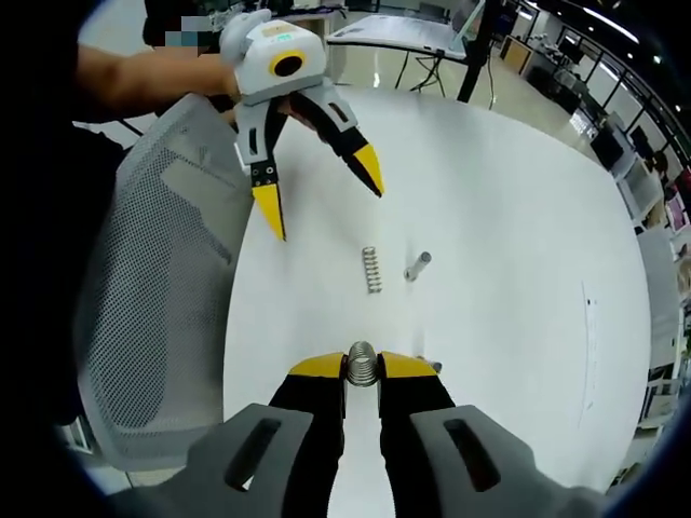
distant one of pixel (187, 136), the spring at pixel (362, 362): pixel (187, 136)
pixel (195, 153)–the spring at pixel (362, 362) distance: 32.9 centimetres
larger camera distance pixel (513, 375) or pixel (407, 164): pixel (407, 164)
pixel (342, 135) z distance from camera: 18.5 centimetres
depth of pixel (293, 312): 24.3 centimetres
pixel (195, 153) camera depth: 24.2 centimetres
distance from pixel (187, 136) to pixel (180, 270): 17.7 centimetres
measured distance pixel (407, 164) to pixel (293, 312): 26.9 centimetres
